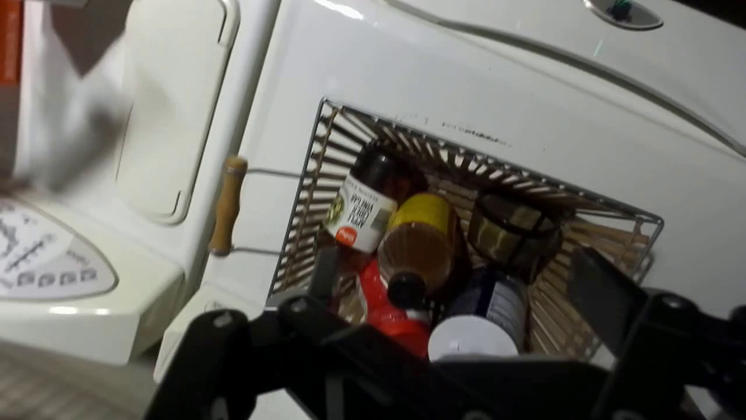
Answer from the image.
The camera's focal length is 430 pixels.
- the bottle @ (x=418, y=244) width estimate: 66 mm.
